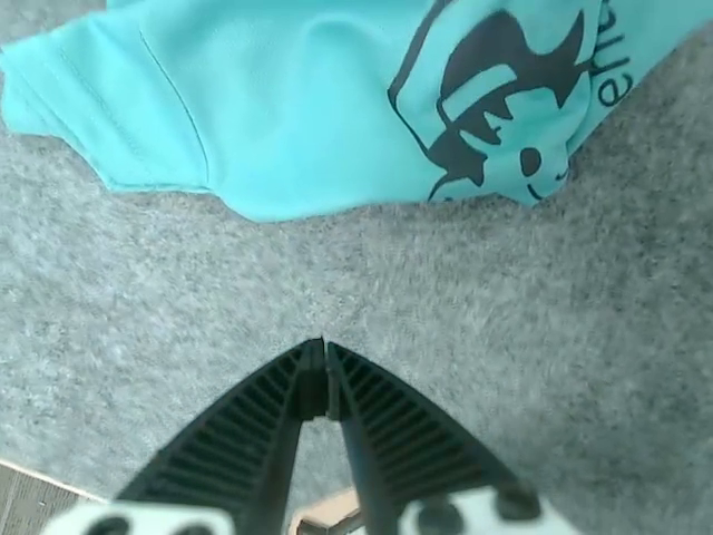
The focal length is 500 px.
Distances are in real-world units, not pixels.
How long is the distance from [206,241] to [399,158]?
0.099 meters

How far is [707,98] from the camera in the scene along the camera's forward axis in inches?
8.04

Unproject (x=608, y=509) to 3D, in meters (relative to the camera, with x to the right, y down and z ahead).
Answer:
(0.128, 0.122, 0.254)

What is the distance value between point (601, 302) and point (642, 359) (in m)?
0.035

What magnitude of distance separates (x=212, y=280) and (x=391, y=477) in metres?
0.166

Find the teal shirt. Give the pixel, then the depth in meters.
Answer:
(302, 101), 0.178 meters

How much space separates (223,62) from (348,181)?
59mm

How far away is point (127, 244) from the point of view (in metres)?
0.228

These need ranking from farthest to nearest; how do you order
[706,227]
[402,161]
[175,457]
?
[706,227] → [402,161] → [175,457]

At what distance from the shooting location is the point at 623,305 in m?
0.227

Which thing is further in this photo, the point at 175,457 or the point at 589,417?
the point at 589,417

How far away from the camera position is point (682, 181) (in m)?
0.213

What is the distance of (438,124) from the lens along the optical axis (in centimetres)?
18.4

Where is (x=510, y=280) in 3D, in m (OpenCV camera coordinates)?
(0.070, 0.005, 0.226)

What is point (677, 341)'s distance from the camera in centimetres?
23.1

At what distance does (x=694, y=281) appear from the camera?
0.224 metres

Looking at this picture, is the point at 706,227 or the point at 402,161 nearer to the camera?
the point at 402,161

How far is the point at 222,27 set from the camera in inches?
6.77
